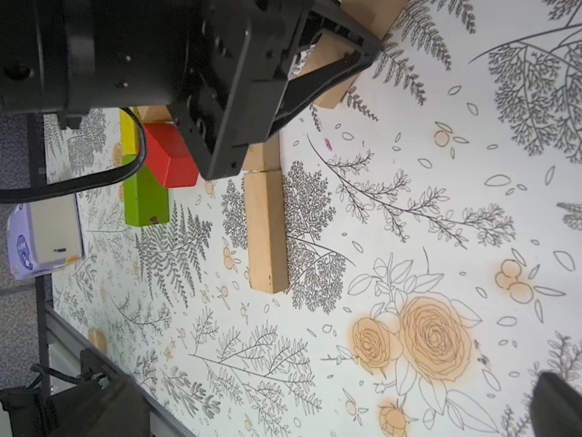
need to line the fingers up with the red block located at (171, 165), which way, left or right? Left, I think.
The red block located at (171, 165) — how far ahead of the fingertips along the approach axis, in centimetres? Something like 22.6 centimetres.
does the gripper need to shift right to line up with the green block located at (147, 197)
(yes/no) no
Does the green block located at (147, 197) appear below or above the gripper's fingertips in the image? In the image, the green block located at (147, 197) is above the gripper's fingertips.
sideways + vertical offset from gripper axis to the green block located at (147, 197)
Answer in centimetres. Shift 17.0 centimetres left and 10.1 centimetres down.
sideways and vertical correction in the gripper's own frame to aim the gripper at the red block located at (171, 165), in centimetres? Shift 13.0 centimetres left and 5.6 centimetres down.
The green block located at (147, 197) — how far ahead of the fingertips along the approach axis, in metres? Roughly 0.254 metres ahead of the tips.
